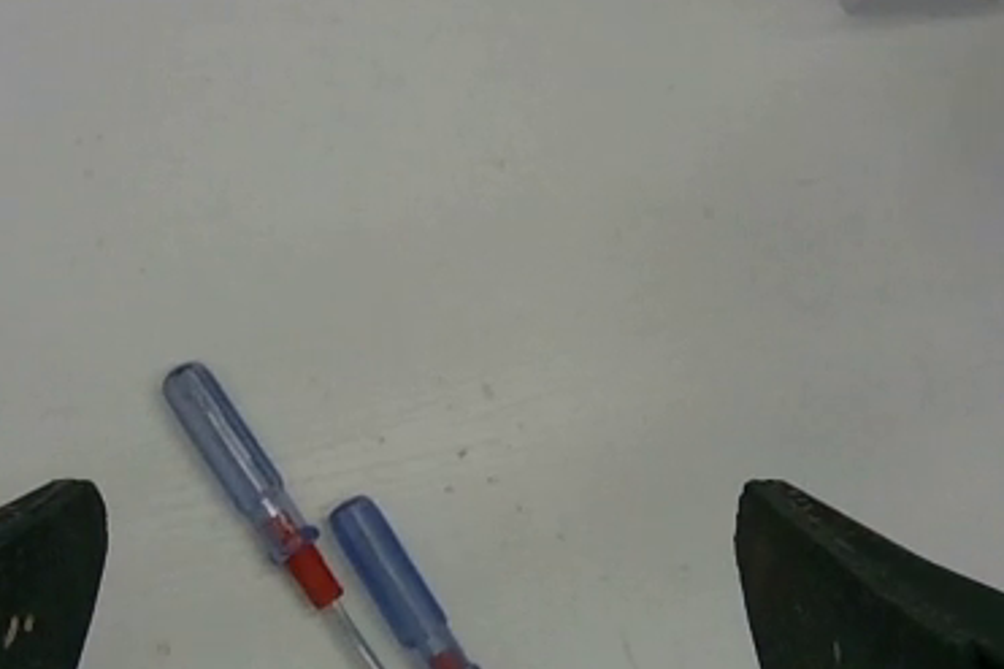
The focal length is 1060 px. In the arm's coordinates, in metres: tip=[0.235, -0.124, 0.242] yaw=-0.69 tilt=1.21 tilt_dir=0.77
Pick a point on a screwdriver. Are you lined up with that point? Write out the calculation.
Screwdriver: at (372, 545)
Spot straight below the gripper: (257, 635)
Error right in the image: about 0.039 m
Error up in the image: about 0.031 m
Image right, in the arm's axes = (cos(yaw), sin(yaw)) = (cos(-0.69), sin(-0.69)) = (0.771, -0.637)
Image up, in the arm's axes = (-sin(yaw), cos(yaw)) = (0.637, 0.771)
Move = error right * image right + error up * image up = 0.039 * (0.771, -0.637) + 0.031 * (0.637, 0.771) = (0.050, -0.001) m
Goal = tip + move = (0.235, -0.124) + (0.050, -0.001) = (0.285, -0.125) m
Length of the move = sqrt(0.050^2 + (-0.001)^2) = 0.050 m
Lined up (within 0.02 m)? 0.050 >= 0.02, so no
